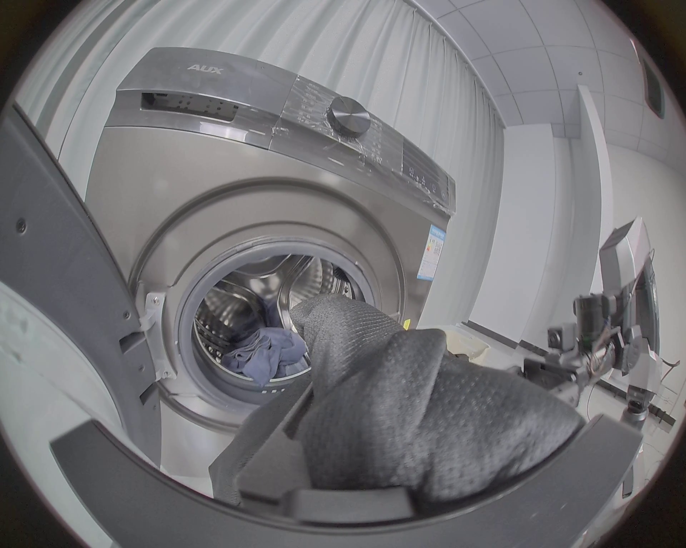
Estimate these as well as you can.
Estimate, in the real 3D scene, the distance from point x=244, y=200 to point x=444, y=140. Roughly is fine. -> Straight line: 151 cm.
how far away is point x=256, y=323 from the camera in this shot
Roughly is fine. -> It's about 53 cm away.
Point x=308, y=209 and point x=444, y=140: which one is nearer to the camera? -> Point x=308, y=209 is nearer the lens.
